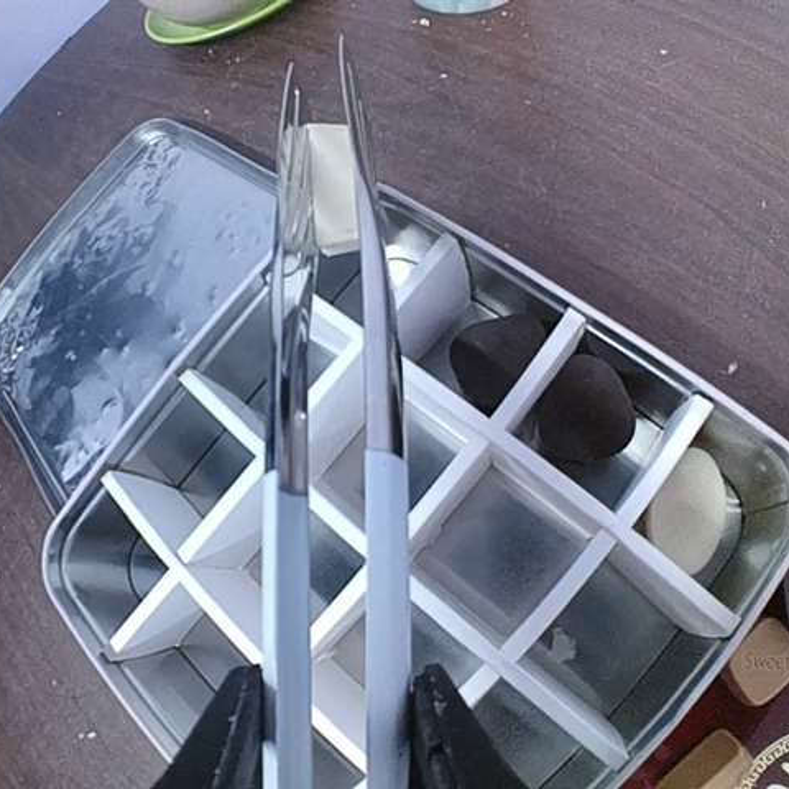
Prompt: Determine the lateral and vertical displacement of the end effector required to align it with the green saucer at (165, 32) in the end effector's frame. Roughly is fine.
Response: Adjust 12 centimeters left and 19 centimeters up.

Prompt: Is the white divided box at (515, 538) leftwards compared to the claw? Write 1 for yes and 0 for no.
Response: 0

Prompt: Along the gripper's pointing direction, would the white divided box at (515, 538) lie beyond a 3.8 centimeters advance? Write 1 for yes and 0 for no.
Response: 1

